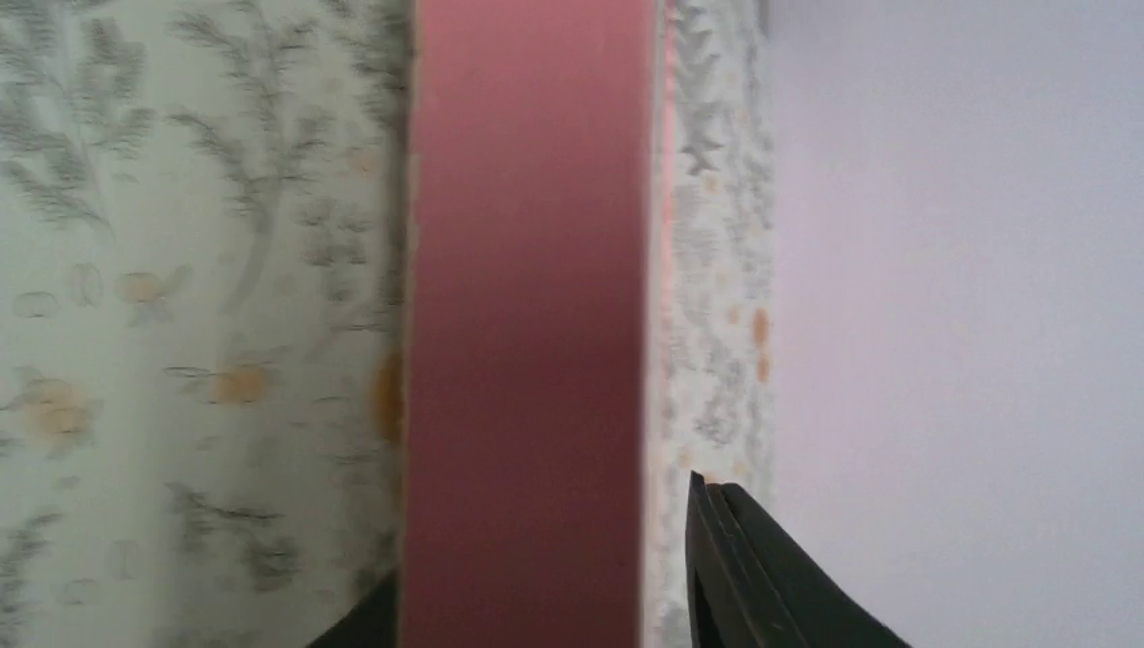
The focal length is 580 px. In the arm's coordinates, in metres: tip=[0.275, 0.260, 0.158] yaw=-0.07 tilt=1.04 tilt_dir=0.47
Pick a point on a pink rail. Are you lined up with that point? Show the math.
Pink rail: at (526, 311)
Where the gripper would land if it went straight down: (213, 445)
Error right in the picture: about -0.031 m (as if seen from straight overhead; perspective puts the point's pixel right of the landing spot)
Error up in the picture: about 0.036 m
Picture right, in the arm's axes = (cos(yaw), sin(yaw)) = (cos(-0.07), sin(-0.07)) = (0.998, -0.070)
Picture up, in the arm's axes = (-sin(yaw), cos(yaw)) = (0.070, 0.998)
Move = error right * picture right + error up * picture up = -0.031 * (0.998, -0.070) + 0.036 * (0.070, 0.998) = (-0.028, 0.038) m
New position = tip + move = (0.275, 0.260) + (-0.028, 0.038) = (0.247, 0.298) m
Length of the move = sqrt((-0.028)^2 + 0.038^2) = 0.047 m
Lined up (within 0.02 m)? 0.047 >= 0.02, so no
